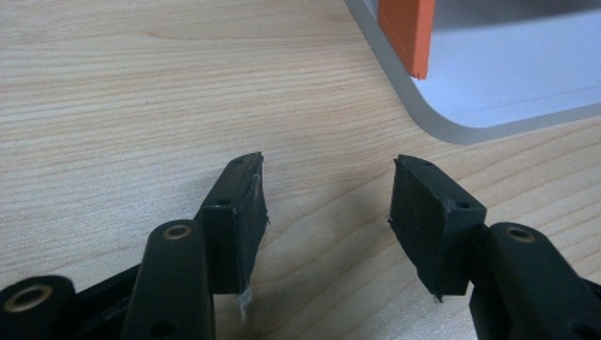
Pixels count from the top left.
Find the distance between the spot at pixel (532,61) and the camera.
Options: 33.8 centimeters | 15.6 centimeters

15.6 centimeters

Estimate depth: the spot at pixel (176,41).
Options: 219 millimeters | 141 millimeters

141 millimeters

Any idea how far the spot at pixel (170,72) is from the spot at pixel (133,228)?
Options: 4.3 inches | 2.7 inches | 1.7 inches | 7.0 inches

2.7 inches

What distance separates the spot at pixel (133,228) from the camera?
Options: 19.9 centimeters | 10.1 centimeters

10.1 centimeters

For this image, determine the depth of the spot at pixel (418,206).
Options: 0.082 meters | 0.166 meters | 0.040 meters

0.082 meters

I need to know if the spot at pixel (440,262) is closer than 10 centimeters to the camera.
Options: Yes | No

Yes

